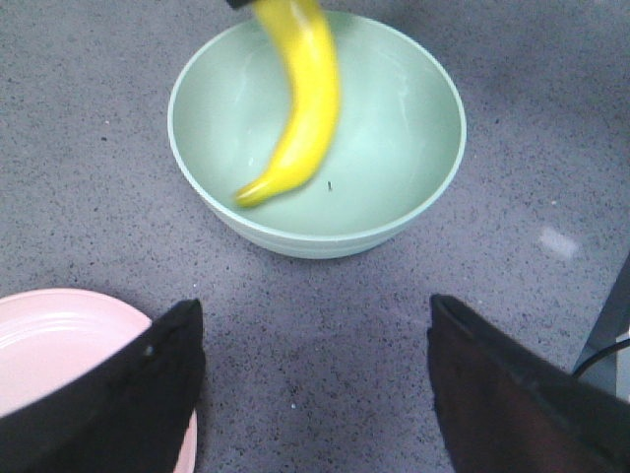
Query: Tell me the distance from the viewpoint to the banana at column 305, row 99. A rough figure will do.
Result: 35 cm
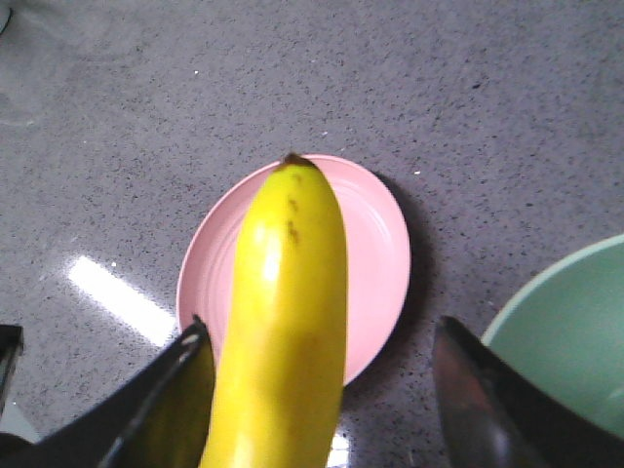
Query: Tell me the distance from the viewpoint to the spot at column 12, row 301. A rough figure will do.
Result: 52 cm
